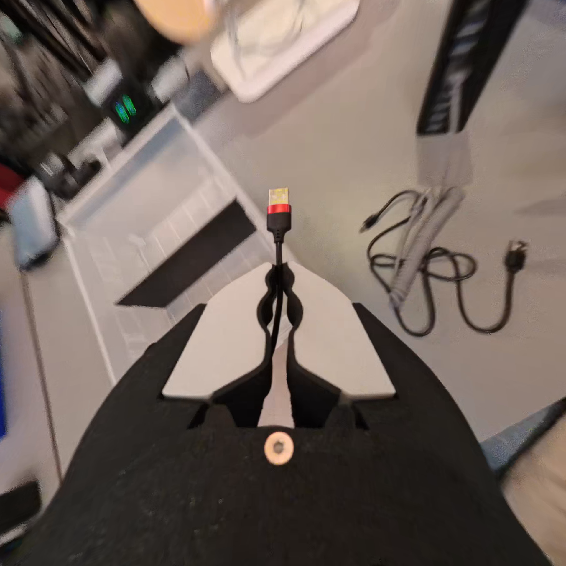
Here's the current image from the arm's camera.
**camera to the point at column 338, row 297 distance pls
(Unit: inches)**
approx. 3.9 in

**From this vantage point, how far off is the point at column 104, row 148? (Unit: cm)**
approx. 49.1 cm

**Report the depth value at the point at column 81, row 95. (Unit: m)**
approx. 1.821 m

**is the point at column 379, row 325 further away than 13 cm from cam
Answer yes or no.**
no

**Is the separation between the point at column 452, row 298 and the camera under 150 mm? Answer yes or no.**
no

